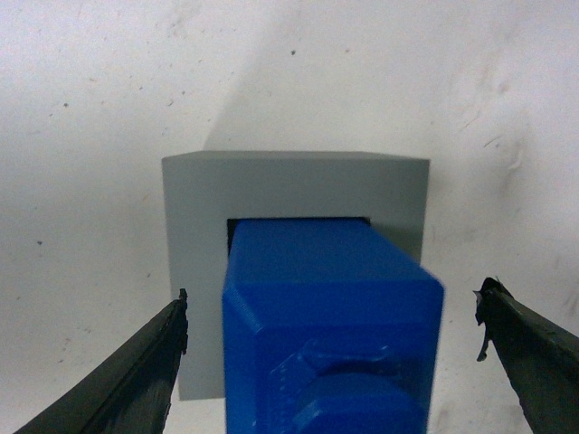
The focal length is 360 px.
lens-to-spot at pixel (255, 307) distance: 7cm
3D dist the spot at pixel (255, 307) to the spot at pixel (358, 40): 16cm
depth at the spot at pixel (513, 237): 21cm
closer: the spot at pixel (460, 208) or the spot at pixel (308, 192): the spot at pixel (308, 192)
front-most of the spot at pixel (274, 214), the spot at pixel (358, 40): the spot at pixel (274, 214)
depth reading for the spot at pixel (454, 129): 20cm
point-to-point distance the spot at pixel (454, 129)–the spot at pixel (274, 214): 13cm
